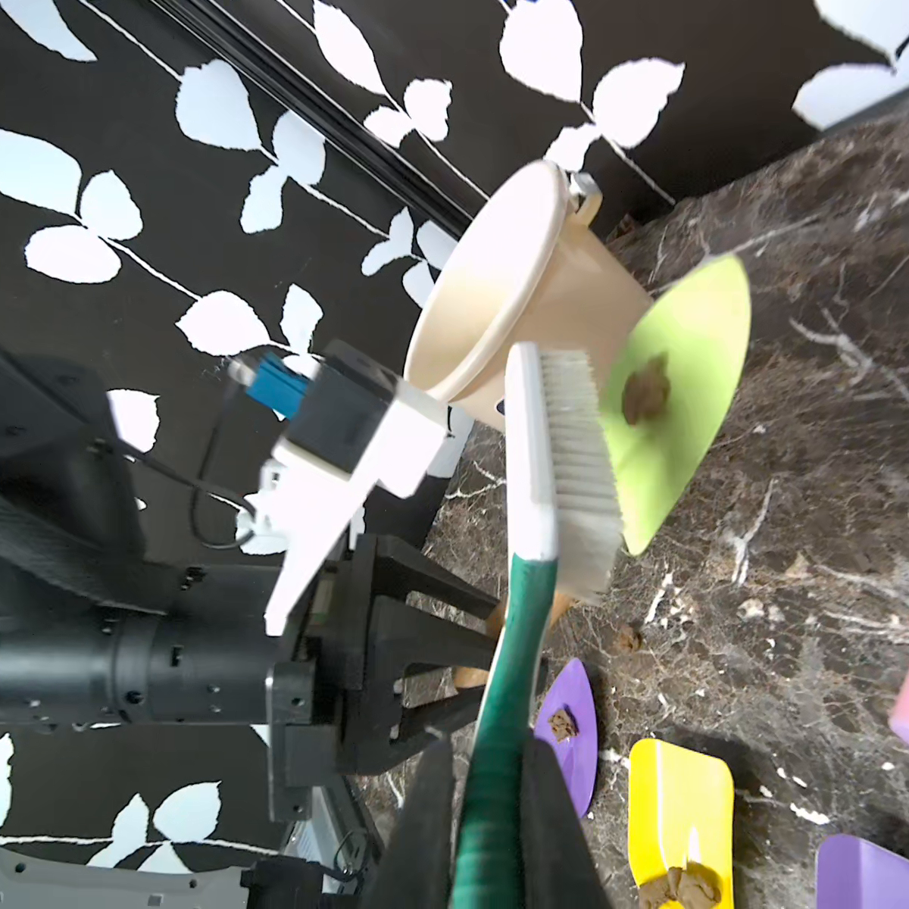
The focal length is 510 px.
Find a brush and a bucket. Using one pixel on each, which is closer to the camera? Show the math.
Brush: at (563, 516), depth ≈ 11.9 cm
Bucket: at (532, 282), depth ≈ 34.6 cm
Depths: 11.9 < 34.6
Closer: brush
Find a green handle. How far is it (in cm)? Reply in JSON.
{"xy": [487, 863], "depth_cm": 7.0}
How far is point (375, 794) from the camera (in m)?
0.58
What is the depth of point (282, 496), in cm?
17.6
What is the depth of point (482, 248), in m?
0.50
